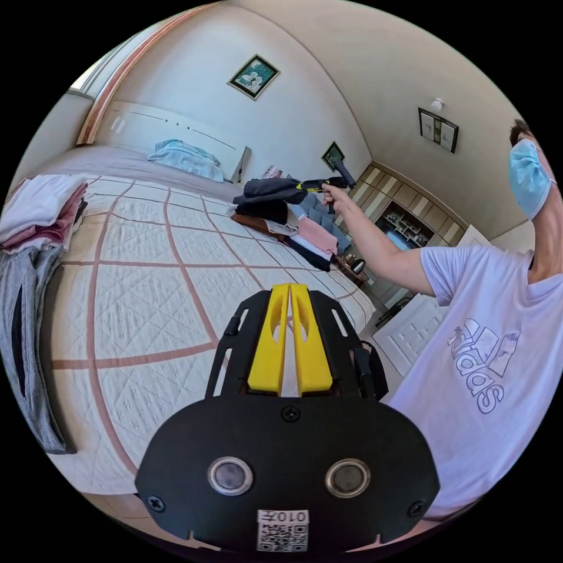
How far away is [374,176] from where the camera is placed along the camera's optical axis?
11.220 ft

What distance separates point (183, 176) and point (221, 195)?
390mm

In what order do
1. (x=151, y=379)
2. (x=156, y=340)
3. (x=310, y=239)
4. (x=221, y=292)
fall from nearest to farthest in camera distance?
1. (x=151, y=379)
2. (x=156, y=340)
3. (x=221, y=292)
4. (x=310, y=239)

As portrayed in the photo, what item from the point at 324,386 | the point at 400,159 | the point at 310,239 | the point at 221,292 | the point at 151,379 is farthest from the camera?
the point at 400,159

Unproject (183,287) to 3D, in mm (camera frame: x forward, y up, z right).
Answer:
(296, -10, -196)

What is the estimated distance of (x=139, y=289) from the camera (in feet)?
0.750

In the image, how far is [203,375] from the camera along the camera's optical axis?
0.199m

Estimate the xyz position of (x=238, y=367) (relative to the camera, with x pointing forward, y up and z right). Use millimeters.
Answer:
(66, -38, -19)

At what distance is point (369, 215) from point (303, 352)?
179.21 inches

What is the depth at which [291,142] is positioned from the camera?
2.125m

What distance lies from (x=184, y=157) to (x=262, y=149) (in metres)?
1.273

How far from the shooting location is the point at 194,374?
192 millimetres

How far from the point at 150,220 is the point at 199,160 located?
1500 mm

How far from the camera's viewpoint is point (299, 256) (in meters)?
0.914

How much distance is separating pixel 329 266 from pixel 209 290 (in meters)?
0.743

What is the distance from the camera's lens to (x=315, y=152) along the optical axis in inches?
97.92

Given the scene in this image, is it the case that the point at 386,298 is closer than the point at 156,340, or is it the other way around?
the point at 156,340

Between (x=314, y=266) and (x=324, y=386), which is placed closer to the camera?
(x=324, y=386)

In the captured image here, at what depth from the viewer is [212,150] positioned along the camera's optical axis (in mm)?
1609

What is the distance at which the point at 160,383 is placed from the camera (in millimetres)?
153

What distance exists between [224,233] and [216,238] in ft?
0.249

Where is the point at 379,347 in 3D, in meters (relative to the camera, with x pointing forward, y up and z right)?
(2.046, -0.961, 1.432)
